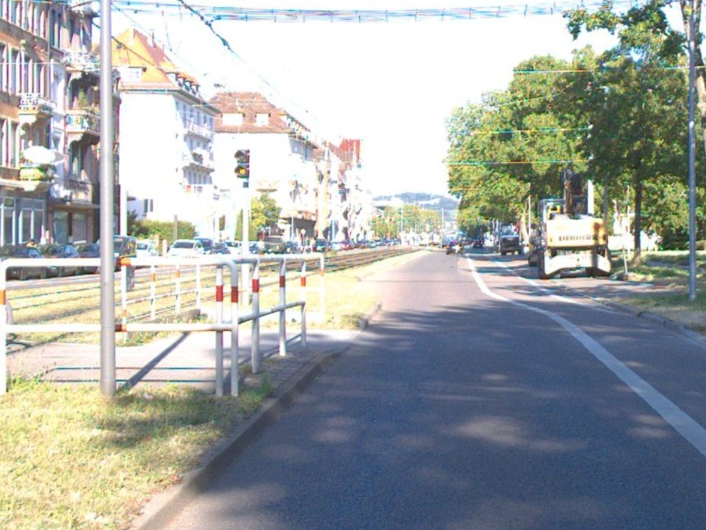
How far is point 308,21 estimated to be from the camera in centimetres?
3415

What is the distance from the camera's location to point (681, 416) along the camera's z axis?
11249mm

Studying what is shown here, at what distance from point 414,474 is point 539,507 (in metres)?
1.31

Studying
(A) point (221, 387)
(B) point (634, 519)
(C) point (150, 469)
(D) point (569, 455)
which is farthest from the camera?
(A) point (221, 387)

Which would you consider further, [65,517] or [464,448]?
[464,448]

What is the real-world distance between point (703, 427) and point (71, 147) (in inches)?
2877

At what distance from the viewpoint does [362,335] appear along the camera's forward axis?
20.1 meters

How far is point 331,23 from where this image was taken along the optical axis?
112 ft

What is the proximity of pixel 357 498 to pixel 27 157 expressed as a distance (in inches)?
2590

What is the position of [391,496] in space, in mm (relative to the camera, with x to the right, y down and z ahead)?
(238, 1320, 7892)

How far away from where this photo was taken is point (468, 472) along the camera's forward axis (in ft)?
28.2

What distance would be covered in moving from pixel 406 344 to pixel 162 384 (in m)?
6.75

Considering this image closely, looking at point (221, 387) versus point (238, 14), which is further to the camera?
point (238, 14)

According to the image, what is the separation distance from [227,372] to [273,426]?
10.1 ft

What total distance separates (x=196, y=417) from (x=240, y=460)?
3.40 feet

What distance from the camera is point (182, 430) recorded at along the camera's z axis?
9.39 m

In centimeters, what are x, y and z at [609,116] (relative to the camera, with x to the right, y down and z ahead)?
(1129, -622, 5678)

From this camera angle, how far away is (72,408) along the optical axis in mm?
10562

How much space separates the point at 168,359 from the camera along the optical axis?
1498 cm

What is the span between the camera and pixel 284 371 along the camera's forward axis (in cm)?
1364

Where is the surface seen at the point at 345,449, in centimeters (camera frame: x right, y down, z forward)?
(-5, 128, 965)

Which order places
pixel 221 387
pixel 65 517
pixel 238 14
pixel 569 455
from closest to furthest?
pixel 65 517, pixel 569 455, pixel 221 387, pixel 238 14

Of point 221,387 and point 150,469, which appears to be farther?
point 221,387
